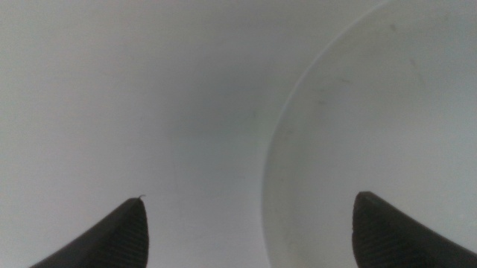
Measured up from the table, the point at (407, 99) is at 0.0 centimetres.
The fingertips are 3.6 centimetres off the table.
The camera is 14.9 centimetres above the table.
